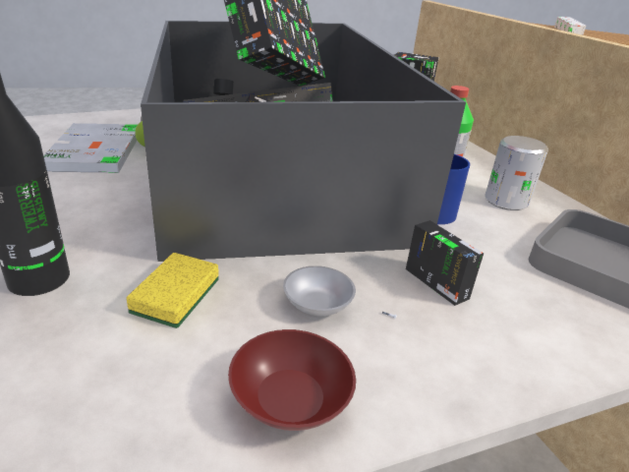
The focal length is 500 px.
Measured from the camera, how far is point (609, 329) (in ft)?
2.062

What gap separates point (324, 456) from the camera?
1.454 ft

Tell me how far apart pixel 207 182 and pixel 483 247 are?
424 mm

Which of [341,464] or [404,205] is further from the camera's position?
[404,205]

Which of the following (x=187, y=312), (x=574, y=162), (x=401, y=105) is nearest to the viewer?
(x=187, y=312)

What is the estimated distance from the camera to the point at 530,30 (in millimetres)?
1082

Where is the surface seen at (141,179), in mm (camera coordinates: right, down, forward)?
(-316, -103, 882)

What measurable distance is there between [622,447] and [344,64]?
977 millimetres

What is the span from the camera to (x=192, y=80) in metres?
1.123

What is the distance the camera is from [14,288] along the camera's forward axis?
58.4cm

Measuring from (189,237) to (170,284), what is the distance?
91 mm

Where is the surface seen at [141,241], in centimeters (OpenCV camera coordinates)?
(-25.5, 0.8, 71.1)

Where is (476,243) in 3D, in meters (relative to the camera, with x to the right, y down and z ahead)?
(0.246, 0.011, 0.779)

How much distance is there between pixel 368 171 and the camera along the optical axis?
0.665m

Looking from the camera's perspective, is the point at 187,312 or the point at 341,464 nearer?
the point at 341,464

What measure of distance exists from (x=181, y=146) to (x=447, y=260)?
358 mm

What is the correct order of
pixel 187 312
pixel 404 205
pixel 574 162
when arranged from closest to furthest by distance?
pixel 187 312 < pixel 404 205 < pixel 574 162

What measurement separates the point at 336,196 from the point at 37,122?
811 millimetres

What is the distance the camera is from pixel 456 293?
2.080 feet

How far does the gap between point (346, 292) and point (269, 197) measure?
16.0 cm

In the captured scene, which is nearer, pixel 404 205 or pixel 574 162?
pixel 404 205

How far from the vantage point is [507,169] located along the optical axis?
849mm

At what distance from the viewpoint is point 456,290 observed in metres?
0.633
